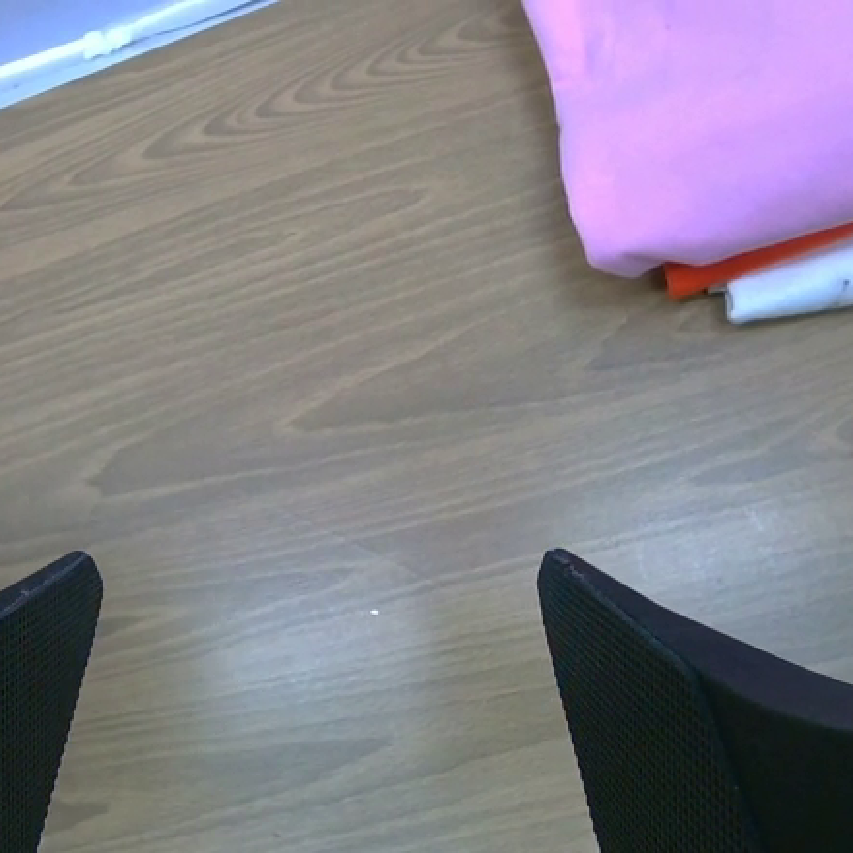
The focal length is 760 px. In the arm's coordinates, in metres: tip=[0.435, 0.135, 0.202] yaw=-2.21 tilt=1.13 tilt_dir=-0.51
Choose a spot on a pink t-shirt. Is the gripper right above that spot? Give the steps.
Pink t-shirt: pixel (729, 126)
Spot straight below the gripper: (445, 617)
Gap right in the image ≈ 0.116 m
Gap up in the image ≈ 0.160 m
Image right, in the arm's axes = (cos(yaw), sin(yaw)) = (cos(-2.21), sin(-2.21)) = (-0.597, -0.803)
Image up, in the arm's axes = (-sin(yaw), cos(yaw)) = (0.803, -0.597)
Move = gap right × image right + gap up × image up = 0.116 × (-0.597, -0.803) + 0.160 × (0.803, -0.597) = (0.059, -0.189) m
New position = tip + move = (0.435, 0.135) + (0.059, -0.189) = (0.494, -0.054) m
Distance to move = √(0.059² + (-0.189)²) = 0.198 m
Lined up (within 0.02 m)? 0.198 ≥ 0.02, so no
